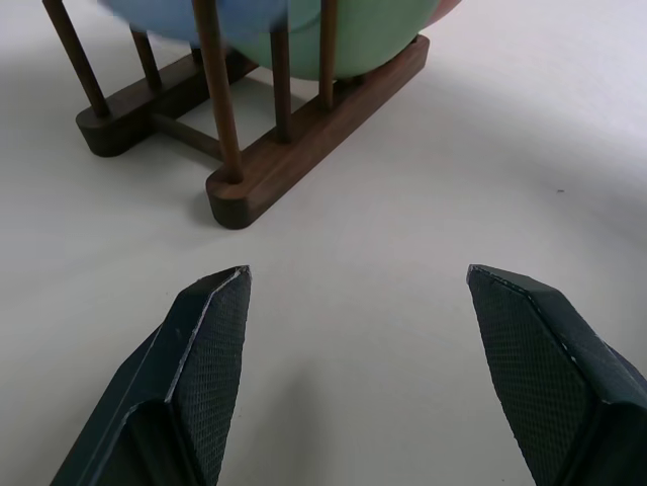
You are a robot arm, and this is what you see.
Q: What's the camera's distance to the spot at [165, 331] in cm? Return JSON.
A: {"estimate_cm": 6.8}
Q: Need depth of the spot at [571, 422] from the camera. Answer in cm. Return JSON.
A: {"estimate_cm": 6.2}
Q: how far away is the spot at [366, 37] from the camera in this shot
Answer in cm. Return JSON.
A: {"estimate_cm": 18.9}
